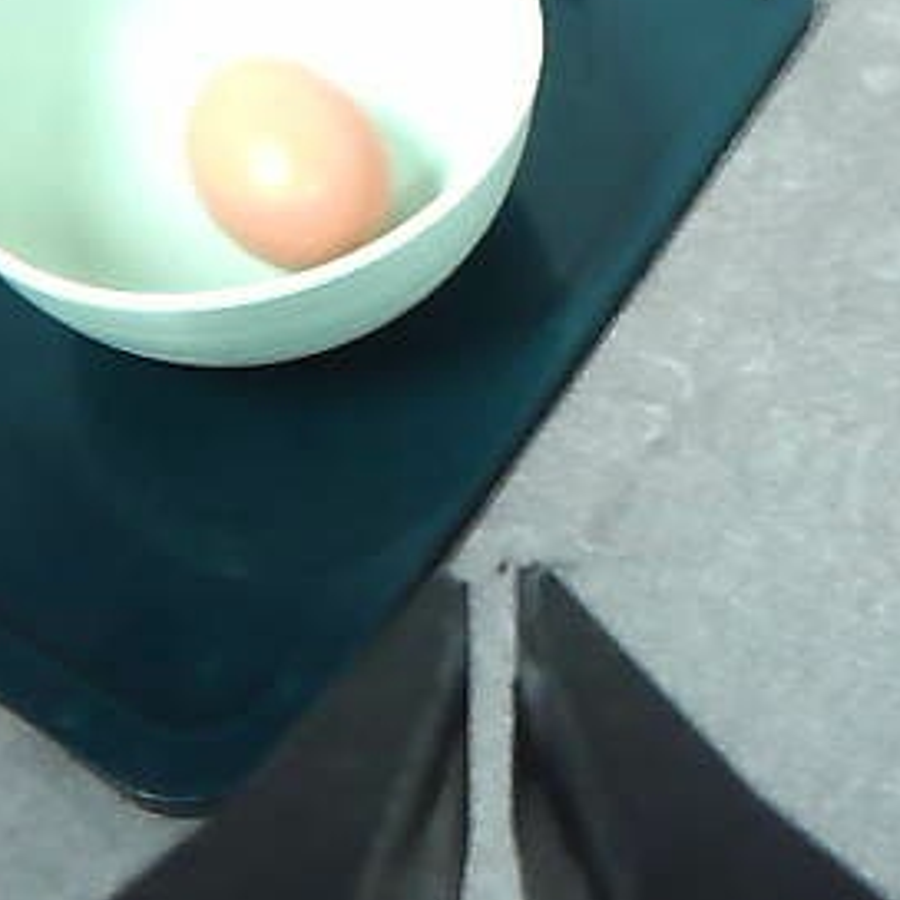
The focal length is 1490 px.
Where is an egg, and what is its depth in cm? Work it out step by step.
Position in the image: (286, 160)
Edges: (220, 229), (353, 96)
Size in pixels = √((353 - 220)² + (229 - 96)²) = 188 px
Real size ≈ 4.3 cm
Distance from the camera = focal length × real size / size in pixels = 1490 × 4.3 / 188 = 34.1 cm
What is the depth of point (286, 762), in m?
0.092
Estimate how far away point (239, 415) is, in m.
0.332
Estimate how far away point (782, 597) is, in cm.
29.9
